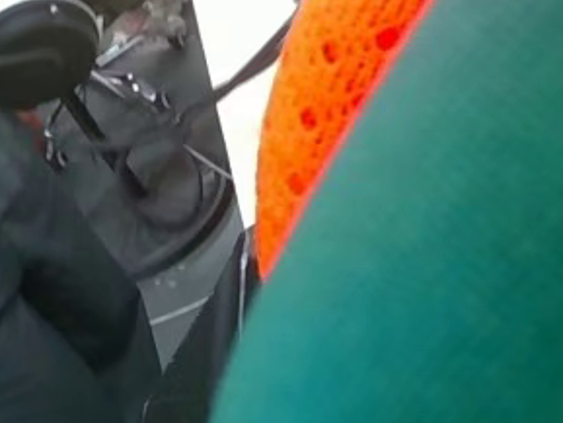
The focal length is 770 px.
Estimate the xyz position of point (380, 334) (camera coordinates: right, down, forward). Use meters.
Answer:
(0.007, 0.009, 0.056)

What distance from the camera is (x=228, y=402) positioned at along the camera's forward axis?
0.205 ft

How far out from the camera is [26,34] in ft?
1.087

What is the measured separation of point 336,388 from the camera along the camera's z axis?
0.186ft

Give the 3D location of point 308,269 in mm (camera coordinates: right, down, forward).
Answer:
(2, 4, 59)

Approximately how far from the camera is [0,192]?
2.266 feet

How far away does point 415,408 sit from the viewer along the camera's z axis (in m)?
0.055

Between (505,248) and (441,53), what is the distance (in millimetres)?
15

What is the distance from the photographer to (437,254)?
0.179 feet

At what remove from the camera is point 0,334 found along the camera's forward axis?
71.3 centimetres

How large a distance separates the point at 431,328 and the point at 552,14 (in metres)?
0.023

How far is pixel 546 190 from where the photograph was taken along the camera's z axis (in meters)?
0.052

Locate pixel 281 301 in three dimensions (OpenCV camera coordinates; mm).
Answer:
(0, 7, 60)

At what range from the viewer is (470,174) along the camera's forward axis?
0.054 metres
